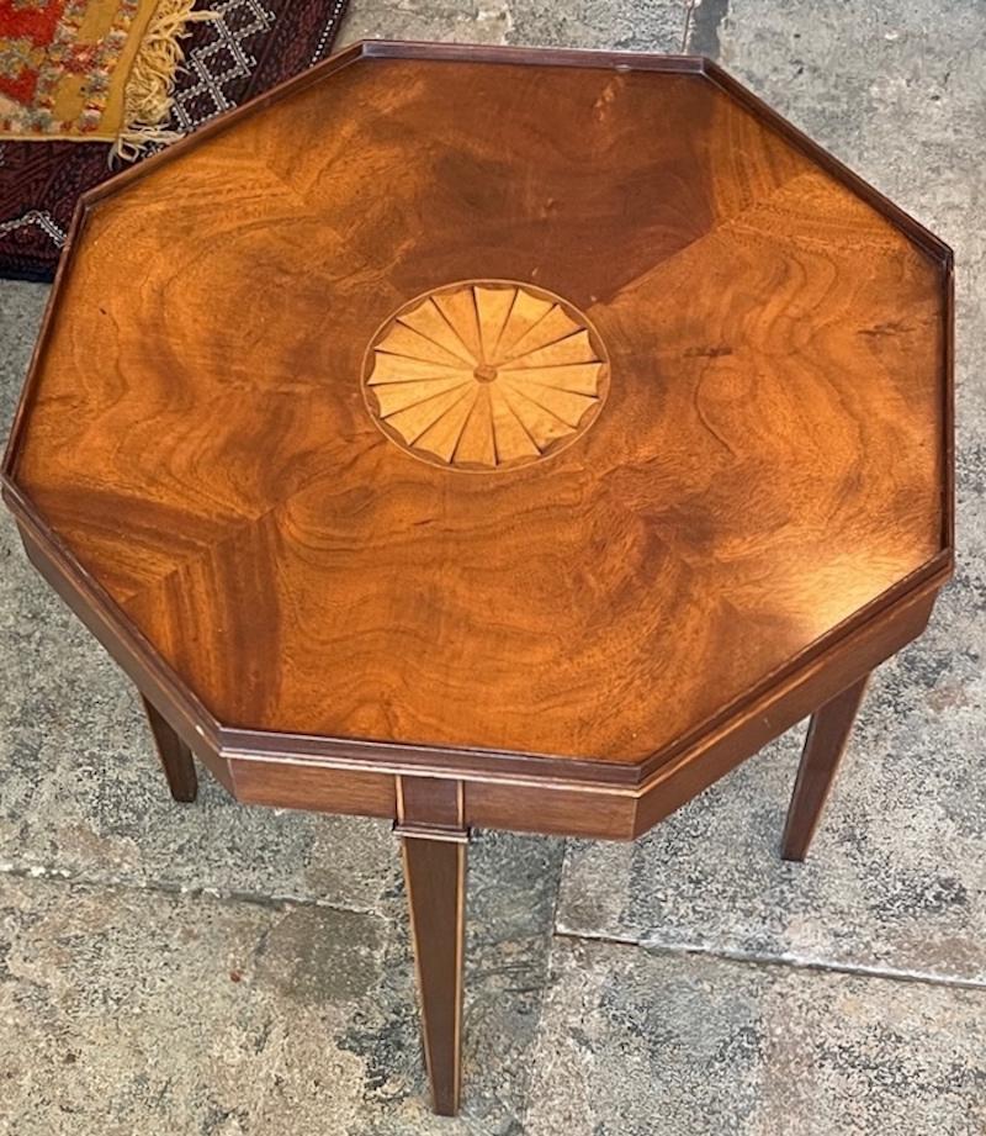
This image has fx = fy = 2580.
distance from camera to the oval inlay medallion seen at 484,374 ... 197.6 centimeters
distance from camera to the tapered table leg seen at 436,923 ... 194.5 centimeters
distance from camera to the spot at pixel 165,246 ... 205.9 centimeters
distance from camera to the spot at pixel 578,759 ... 177.5 centimeters
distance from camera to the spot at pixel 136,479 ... 192.1 centimeters
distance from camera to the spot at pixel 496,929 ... 232.4 centimeters
